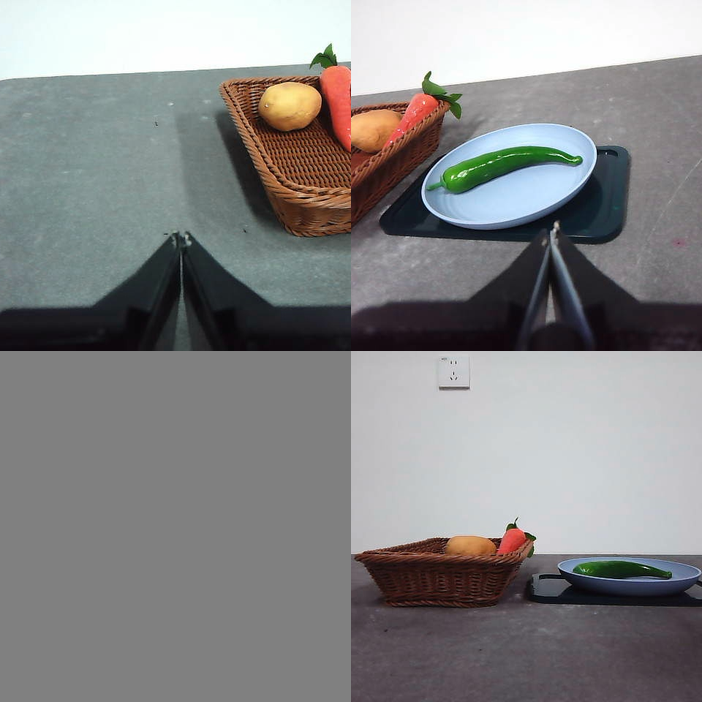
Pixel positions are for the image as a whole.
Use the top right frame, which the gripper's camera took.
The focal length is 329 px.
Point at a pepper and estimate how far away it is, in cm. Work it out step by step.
Position in the image: (502, 163)
Opposite edges: (440, 180), (564, 151)
Apparent size = √((564 - 440)² + (180 - 151)²) = 127 px
Physical size ≈ 14.4 cm
Depth = focal length · physical size / apparent size = 329 · 14.4 / 127 = 37.3 cm
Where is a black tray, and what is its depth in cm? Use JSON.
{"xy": [603, 208], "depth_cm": 32.0}
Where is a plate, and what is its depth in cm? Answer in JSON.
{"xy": [523, 200], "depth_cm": 35.0}
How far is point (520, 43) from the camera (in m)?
0.716
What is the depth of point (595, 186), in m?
0.353
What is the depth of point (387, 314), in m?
0.055
